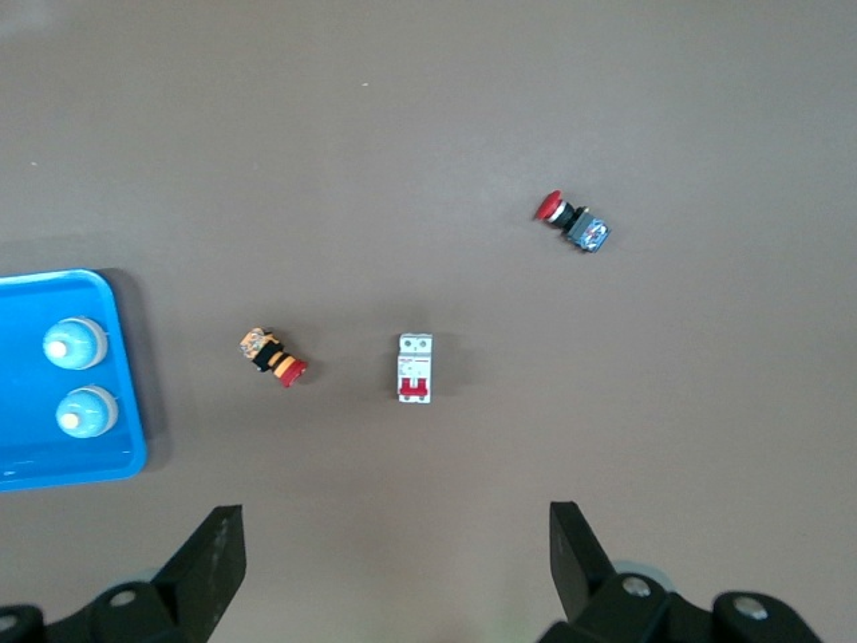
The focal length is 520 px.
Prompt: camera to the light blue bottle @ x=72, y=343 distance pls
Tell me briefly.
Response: Approximately 591 mm.

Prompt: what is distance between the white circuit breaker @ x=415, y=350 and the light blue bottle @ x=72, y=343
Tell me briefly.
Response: roughly 395 mm

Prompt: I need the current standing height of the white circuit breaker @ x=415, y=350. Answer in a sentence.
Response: I'd say 67 mm.

